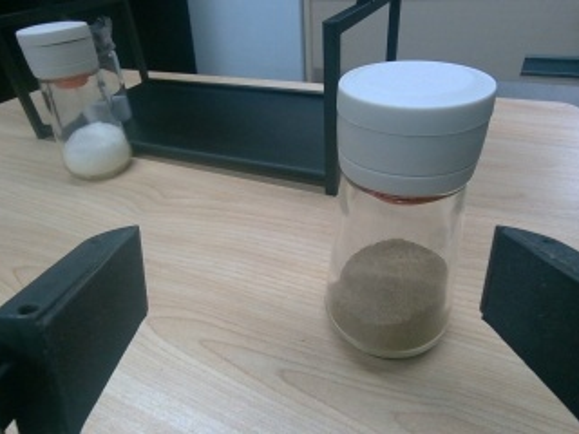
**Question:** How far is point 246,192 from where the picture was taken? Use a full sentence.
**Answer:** The range from the camera to point 246,192 is 34.7 cm.

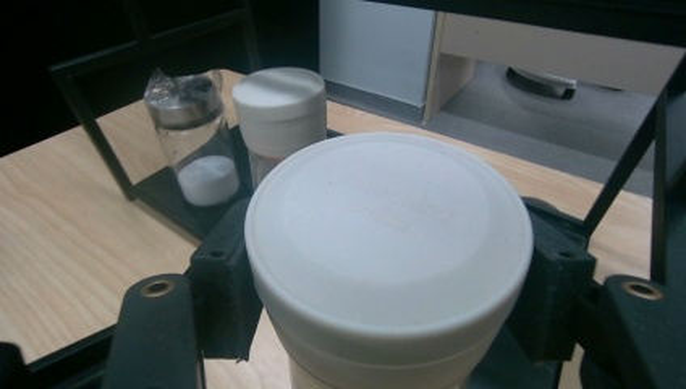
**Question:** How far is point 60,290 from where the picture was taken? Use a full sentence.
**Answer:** The range from the camera to point 60,290 is 27.7 cm.

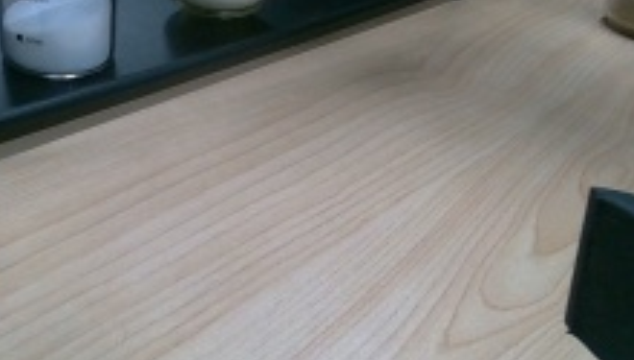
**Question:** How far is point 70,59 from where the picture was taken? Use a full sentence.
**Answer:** The range from the camera to point 70,59 is 28.7 cm.

